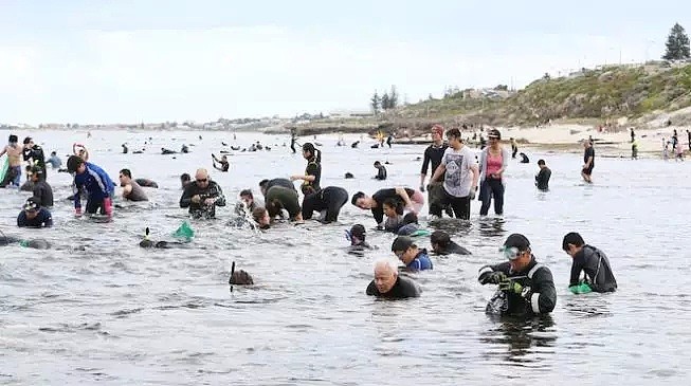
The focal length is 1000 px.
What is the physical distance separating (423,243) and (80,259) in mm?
6278

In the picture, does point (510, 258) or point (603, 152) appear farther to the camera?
point (603, 152)

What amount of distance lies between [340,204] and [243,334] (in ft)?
38.6

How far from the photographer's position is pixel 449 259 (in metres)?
16.7

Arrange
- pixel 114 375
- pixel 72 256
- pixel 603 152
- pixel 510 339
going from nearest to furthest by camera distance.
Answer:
pixel 114 375, pixel 510 339, pixel 72 256, pixel 603 152

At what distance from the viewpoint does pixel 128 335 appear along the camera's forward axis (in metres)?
10.8

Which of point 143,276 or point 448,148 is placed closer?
point 143,276

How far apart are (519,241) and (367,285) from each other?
413 cm

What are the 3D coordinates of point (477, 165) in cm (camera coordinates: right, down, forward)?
(268, -56, 2031)

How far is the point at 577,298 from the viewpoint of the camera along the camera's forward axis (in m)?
13.1

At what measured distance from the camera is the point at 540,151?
78438 millimetres

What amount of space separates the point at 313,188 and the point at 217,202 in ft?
8.01

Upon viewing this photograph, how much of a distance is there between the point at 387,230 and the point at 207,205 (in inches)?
224

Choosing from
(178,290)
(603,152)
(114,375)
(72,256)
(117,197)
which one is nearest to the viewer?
(114,375)

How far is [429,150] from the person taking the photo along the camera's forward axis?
21516 mm

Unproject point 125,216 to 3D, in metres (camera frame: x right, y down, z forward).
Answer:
(-5.61, 0.59, 25.53)

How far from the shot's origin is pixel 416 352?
392 inches

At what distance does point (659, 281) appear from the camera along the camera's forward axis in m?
15.0

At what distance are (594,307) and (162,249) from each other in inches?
359

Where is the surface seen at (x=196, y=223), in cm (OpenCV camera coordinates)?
(-351, 72, 2353)

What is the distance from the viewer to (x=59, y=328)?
11.1m

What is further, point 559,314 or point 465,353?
point 559,314

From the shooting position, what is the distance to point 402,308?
12523mm
